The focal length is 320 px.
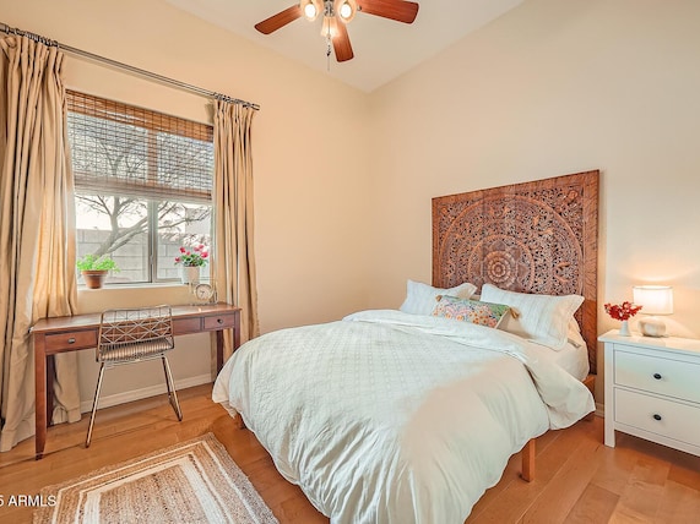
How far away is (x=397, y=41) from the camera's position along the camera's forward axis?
3.00 m

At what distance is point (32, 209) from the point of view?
2066 mm

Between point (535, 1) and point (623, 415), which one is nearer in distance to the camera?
point (623, 415)

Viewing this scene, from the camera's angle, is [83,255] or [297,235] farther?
[297,235]

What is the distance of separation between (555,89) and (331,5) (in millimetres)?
1744

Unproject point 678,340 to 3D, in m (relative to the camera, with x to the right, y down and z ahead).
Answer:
(1.90, 0.46, 1.80)

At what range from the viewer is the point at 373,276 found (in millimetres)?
3955

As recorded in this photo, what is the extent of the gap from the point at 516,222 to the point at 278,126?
7.94ft

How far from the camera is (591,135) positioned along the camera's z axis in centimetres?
222

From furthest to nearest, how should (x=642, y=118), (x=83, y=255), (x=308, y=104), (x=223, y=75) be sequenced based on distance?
(x=308, y=104) → (x=223, y=75) → (x=83, y=255) → (x=642, y=118)

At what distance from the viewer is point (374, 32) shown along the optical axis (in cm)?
288

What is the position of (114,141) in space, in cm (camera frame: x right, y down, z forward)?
(-178, -92, 253)

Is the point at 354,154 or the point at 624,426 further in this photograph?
the point at 354,154

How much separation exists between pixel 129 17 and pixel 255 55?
0.99 metres

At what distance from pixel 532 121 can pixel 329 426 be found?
2.66m

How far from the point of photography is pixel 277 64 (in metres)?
3.26

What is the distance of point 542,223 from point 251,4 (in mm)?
2878

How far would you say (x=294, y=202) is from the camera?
134 inches

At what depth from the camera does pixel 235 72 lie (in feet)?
9.87

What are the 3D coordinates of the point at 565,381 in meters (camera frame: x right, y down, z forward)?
(1.12, 0.62, 1.63)

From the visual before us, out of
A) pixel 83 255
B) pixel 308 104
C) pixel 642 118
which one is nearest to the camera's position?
pixel 642 118

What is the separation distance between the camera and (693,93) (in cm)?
183

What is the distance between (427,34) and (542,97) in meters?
1.20
